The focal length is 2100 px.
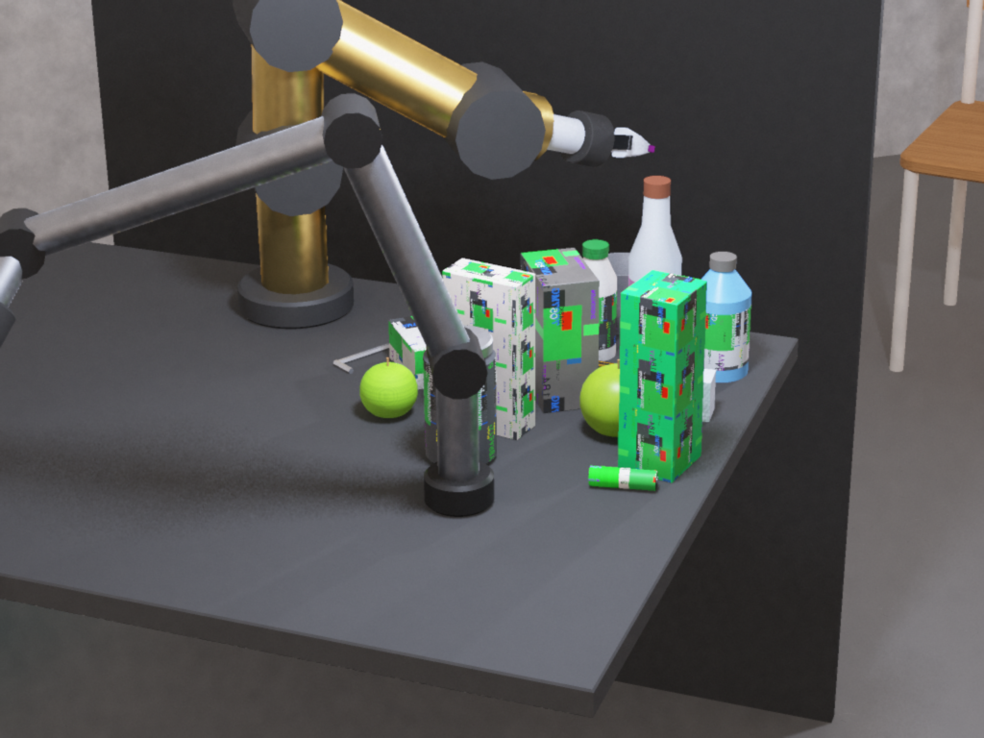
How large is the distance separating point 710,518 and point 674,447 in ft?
3.054

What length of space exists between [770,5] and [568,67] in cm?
29.9

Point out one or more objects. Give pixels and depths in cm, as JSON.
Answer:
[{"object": "bottle", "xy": [726, 319], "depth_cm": 238.1}, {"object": "battery", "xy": [623, 478], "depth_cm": 217.3}]

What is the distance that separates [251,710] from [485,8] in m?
1.126

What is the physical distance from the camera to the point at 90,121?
4796 millimetres

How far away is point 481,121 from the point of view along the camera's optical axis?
8.018 feet

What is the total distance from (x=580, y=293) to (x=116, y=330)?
0.621m

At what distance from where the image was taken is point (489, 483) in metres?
2.134

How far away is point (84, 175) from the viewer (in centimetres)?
484.3

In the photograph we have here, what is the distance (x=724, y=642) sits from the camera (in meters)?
3.168

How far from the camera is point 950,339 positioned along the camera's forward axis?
14.501ft

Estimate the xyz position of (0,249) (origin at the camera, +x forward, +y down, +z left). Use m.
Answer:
(2.101, -0.120, 0.492)

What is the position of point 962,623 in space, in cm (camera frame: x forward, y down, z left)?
(341.0, 41.3, -76.4)

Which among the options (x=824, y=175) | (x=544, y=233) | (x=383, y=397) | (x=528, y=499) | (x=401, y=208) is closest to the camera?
(x=401, y=208)

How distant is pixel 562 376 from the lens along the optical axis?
233.2 centimetres

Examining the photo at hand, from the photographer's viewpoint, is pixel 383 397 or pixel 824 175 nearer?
pixel 383 397

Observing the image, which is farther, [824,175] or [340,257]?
[340,257]

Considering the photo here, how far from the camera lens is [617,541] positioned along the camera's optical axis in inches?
82.09
